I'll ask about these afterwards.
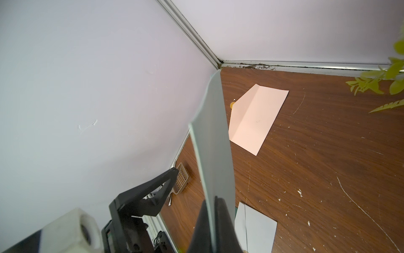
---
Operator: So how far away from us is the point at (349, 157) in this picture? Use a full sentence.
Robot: The point at (349, 157) is at a depth of 32.8 centimeters.
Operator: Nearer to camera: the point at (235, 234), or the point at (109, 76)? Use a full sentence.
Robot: Of the point at (235, 234) and the point at (109, 76), the lower depth value goes to the point at (235, 234).
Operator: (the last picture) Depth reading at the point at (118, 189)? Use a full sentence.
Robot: In camera coordinates, the point at (118, 189) has a depth of 61.5 centimeters.
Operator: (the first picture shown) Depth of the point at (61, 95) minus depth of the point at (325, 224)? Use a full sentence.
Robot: The distance from the camera to the point at (61, 95) exceeds that to the point at (325, 224) by 12.2 centimeters.
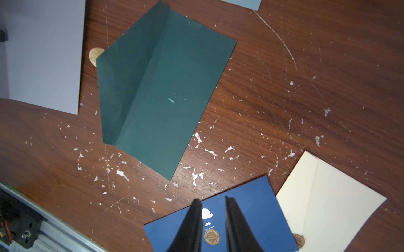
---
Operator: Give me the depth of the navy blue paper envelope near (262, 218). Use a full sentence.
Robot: The distance between the camera and the navy blue paper envelope near (262, 218) comes out to 20.7 centimeters.
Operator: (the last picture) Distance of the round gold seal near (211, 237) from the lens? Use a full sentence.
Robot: The distance from the camera to the round gold seal near (211, 237) is 21.9 centimeters.
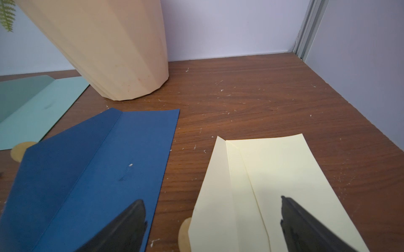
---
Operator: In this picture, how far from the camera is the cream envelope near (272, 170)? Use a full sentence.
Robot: In this image, the depth of the cream envelope near (272, 170) is roughly 19.3 centimeters.
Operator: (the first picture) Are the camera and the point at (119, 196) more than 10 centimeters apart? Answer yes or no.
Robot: yes
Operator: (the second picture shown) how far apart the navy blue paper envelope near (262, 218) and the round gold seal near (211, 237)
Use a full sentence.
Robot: As the crow flies, the navy blue paper envelope near (262, 218) to the round gold seal near (211, 237) is 8.3 centimeters.
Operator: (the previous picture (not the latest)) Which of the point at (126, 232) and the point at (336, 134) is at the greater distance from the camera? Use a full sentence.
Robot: Between the point at (336, 134) and the point at (126, 232), the one that lies farther from the camera is the point at (126, 232).
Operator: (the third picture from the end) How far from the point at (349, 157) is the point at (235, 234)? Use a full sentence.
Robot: The vector from the point at (235, 234) to the point at (349, 157) has a length of 41.5 centimeters.
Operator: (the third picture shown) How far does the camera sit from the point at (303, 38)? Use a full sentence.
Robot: Along the camera's viewing axis, the point at (303, 38) is 40.8 centimeters out.
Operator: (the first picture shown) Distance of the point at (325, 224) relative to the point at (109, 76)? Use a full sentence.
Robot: The vector from the point at (109, 76) to the point at (325, 224) has a length of 72.5 centimeters.
